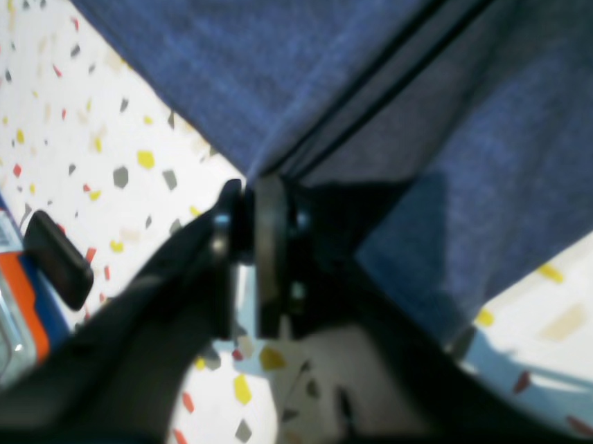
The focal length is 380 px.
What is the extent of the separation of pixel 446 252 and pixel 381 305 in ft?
0.171

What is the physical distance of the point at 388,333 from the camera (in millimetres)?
69

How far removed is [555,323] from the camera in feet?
0.379

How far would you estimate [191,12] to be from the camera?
17.2 centimetres

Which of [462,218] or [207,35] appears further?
[207,35]

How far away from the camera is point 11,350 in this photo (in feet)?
0.709

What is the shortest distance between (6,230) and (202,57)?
0.197 metres

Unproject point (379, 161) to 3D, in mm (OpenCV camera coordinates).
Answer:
(27, -20, 129)

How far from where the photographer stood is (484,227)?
0.114 m

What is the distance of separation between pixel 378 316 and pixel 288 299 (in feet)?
0.093

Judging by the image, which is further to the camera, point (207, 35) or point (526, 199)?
point (207, 35)

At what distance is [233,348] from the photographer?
174 millimetres

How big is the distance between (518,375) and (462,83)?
90mm

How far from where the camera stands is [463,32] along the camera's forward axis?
11.6cm

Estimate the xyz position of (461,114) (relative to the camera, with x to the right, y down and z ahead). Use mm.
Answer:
(48, -32, 118)

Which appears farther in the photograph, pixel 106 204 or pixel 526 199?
pixel 106 204

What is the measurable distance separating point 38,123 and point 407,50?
248 mm

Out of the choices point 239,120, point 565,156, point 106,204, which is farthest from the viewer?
point 106,204

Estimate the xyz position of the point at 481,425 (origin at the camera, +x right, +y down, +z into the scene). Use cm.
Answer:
(2.5, 2.8, 5.3)

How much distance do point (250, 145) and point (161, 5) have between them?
8.9 cm

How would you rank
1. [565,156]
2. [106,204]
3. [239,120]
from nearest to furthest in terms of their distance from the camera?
1. [565,156]
2. [239,120]
3. [106,204]

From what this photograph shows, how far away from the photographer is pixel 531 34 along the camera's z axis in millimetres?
109

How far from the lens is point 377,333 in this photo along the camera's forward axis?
6.8 centimetres
